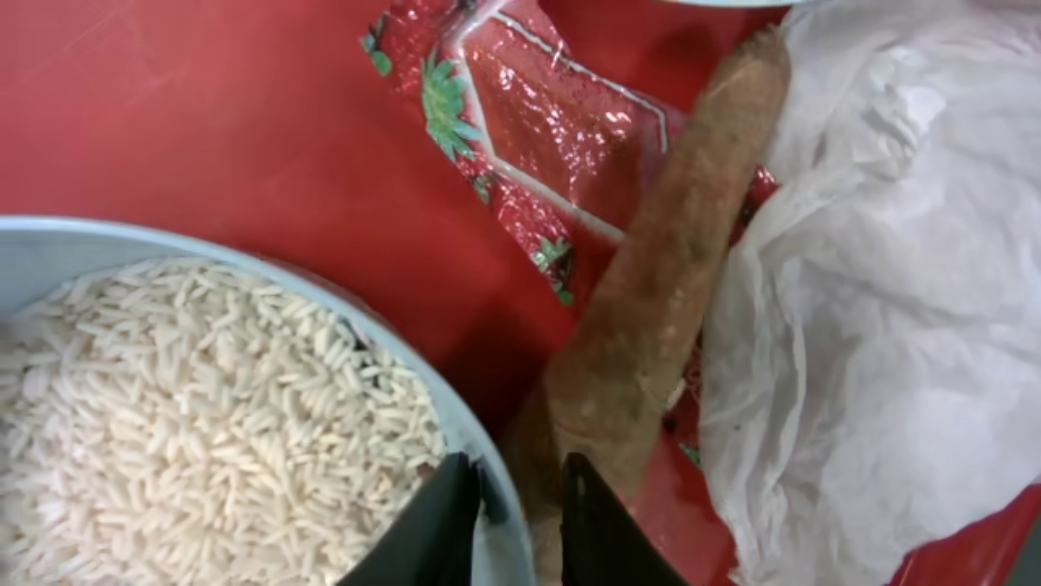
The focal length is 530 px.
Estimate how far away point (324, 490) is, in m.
0.109
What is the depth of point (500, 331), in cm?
12.2
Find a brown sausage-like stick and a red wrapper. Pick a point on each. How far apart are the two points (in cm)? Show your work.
Brown sausage-like stick: pixel (594, 407), depth ≈ 10.3 cm
Red wrapper: pixel (550, 135), depth ≈ 10.5 cm
Offset in the image plane ≈ 5.4 cm
Depth offset = 10.5 - 10.3 = 0.2 cm
Distance = √(offset in the image plane² + depth offset²) = √(5.4² + 0.2²) = 5.4 cm
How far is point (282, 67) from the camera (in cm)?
10.2
